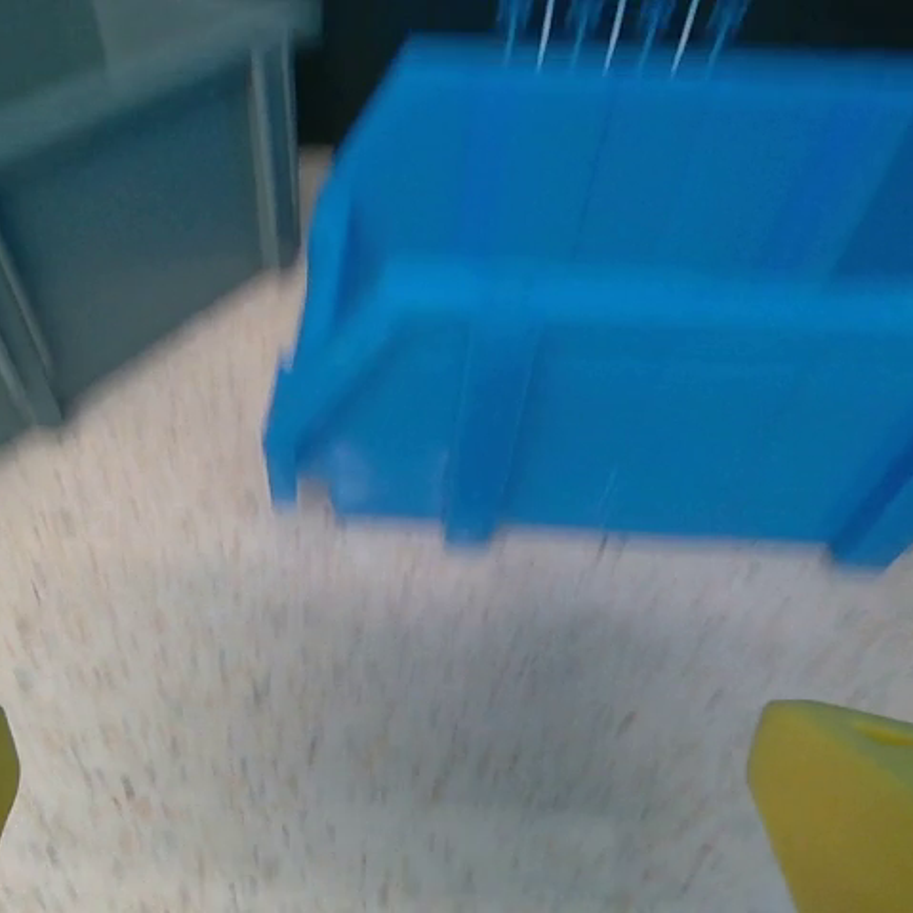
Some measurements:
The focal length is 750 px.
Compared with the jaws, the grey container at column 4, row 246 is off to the left.
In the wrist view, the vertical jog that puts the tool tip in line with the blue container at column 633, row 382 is 3 millimetres up.
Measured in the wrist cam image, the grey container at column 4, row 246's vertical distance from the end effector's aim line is 28 millimetres up.
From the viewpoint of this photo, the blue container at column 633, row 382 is 200 millimetres away.
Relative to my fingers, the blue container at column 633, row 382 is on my right.
